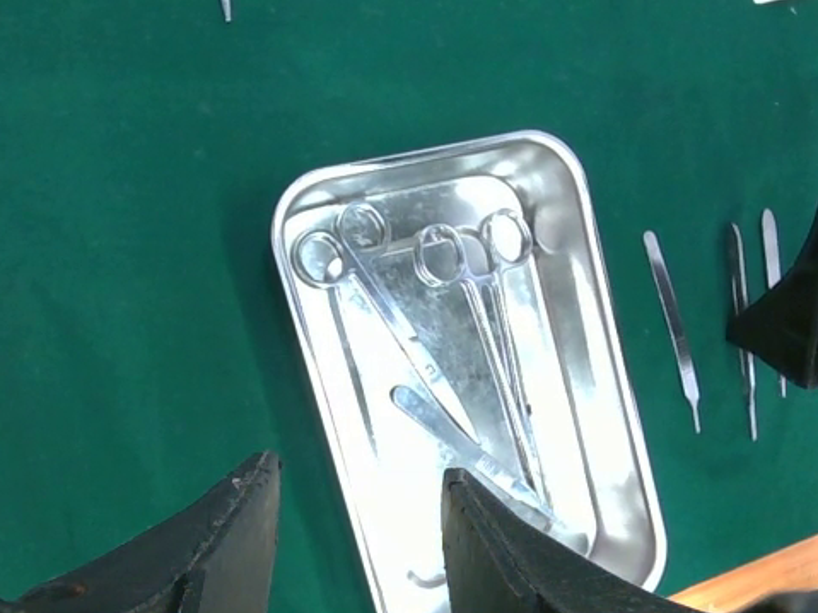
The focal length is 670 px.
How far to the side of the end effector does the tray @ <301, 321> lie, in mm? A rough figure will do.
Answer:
Left: 26 mm.
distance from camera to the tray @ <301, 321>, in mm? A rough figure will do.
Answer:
278 mm.
